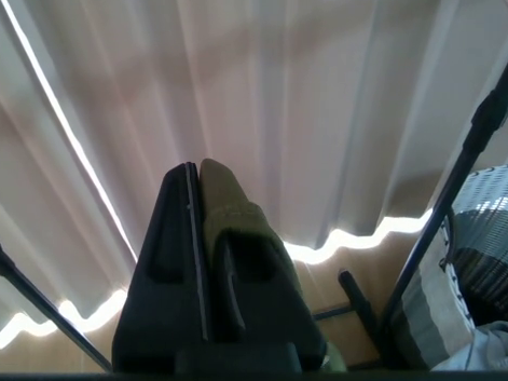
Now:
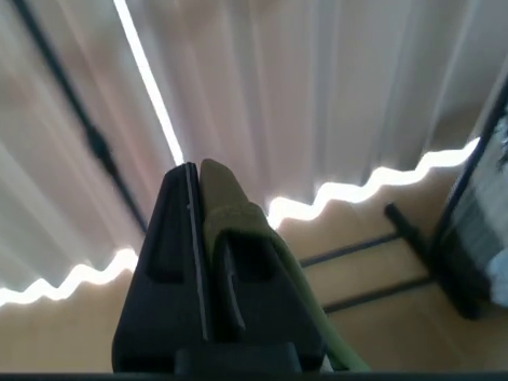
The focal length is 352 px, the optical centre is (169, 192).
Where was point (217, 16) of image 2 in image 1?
[149, 88]
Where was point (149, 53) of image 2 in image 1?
[75, 121]
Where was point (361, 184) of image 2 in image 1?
[317, 247]
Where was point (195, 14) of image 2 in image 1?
[125, 85]
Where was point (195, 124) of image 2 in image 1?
[132, 191]
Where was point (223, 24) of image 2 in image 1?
[157, 96]
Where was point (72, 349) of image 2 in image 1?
out of view
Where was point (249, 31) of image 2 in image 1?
[186, 105]
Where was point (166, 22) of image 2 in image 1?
[92, 92]
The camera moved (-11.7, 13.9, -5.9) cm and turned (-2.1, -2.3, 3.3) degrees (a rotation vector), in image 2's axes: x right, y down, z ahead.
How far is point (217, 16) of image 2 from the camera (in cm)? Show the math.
In image 1: (149, 88)
Lens distortion: small
Without the rotation = (149, 88) rotated by (2.1, 2.3, -3.3) degrees = (157, 75)
Parallax in x = 157 - 217 = -60 px
Pixels from centre = 157 - 169 = -12 px
Depth = (focal length · move right - pixels from centre · move ahead) / parallax = (352 · (-11.7) - (-12) · (-5.9)) / (-60) = (-4118.4 - 70.8) / (-60) = -4189.2 / (-60) = 69.8 cm
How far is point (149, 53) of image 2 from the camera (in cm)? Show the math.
In image 1: (75, 121)
Lens distortion: small
Without the rotation = (75, 121) rotated by (2.1, 2.3, -3.3) degrees = (85, 113)
Parallax in x = 85 - 149 = -64 px
Pixels from centre = 85 - 169 = -84 px
Depth = (focal length · move right - pixels from centre · move ahead) / parallax = (352 · (-11.7) - (-84) · (-5.9)) / (-64) = (-4118.4 - 495.6) / (-64) = -4614 / (-64) = 72.1 cm
